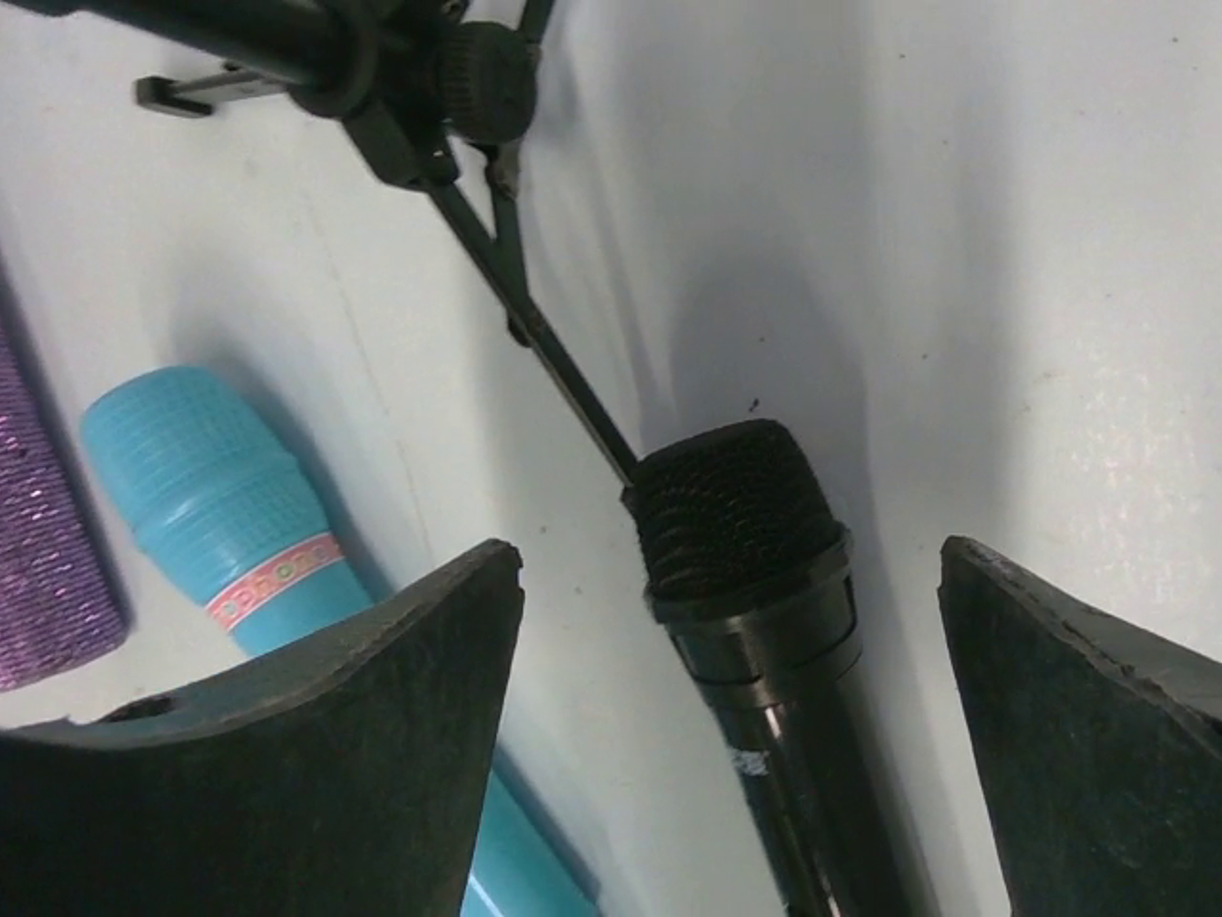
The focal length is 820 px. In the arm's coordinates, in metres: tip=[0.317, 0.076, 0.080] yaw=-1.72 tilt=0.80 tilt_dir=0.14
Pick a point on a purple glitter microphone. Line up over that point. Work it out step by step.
Purple glitter microphone: at (2, 535)
Going straight down, the gripper lands at: (762, 529)
Error right in the image ≈ -0.245 m
Error up in the image ≈ -0.020 m
Image right, in the arm's axes = (cos(yaw), sin(yaw)) = (cos(-1.72), sin(-1.72)) = (-0.149, -0.989)
Image up, in the arm's axes = (-sin(yaw), cos(yaw)) = (0.989, -0.149)
Move = error right · image right + error up · image up = -0.245 · (-0.149, -0.989) + (-0.020) · (0.989, -0.149) = (0.017, 0.245) m
New position = tip + move = (0.317, 0.076) + (0.017, 0.245) = (0.334, 0.321) m
Distance to move = √(0.017² + 0.245²) = 0.246 m
Already lined up (within 0.02 m)? 0.246 ≥ 0.02, so no
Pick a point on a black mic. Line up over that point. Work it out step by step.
Black mic: at (745, 539)
Going straight down, the gripper lands at: (762, 529)
Error right in the image ≈ -0.003 m
Error up in the image ≈ -0.002 m
Image right, in the arm's axes = (cos(yaw), sin(yaw)) = (cos(-1.72), sin(-1.72)) = (-0.149, -0.989)
Image up, in the arm's axes = (-sin(yaw), cos(yaw)) = (0.989, -0.149)
Move = error right · image right + error up · image up = -0.003 · (-0.149, -0.989) + (-0.002) · (0.989, -0.149) = (-0.002, 0.003) m
New position = tip + move = (0.317, 0.076) + (-0.002, 0.003) = (0.315, 0.079) m
Distance to move = √((-0.002)² + 0.003²) = 0.004 m
Already lined up (within 0.02 m)? 0.004 < 0.02, so yes
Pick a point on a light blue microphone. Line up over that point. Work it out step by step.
Light blue microphone: at (216, 501)
Going straight down, the gripper lands at: (762, 529)
Error right in the image ≈ -0.148 m
Error up in the image ≈ -0.002 m
Image right, in the arm's axes = (cos(yaw), sin(yaw)) = (cos(-1.72), sin(-1.72)) = (-0.149, -0.989)
Image up, in the arm's axes = (-sin(yaw), cos(yaw)) = (0.989, -0.149)
Move = error right · image right + error up · image up = -0.148 · (-0.149, -0.989) + (-0.002) · (0.989, -0.149) = (0.020, 0.147) m
New position = tip + move = (0.317, 0.076) + (0.020, 0.147) = (0.337, 0.223) m
Distance to move = √(0.020² + 0.147²) = 0.148 m
Already lined up (within 0.02 m)? 0.148 ≥ 0.02, so no
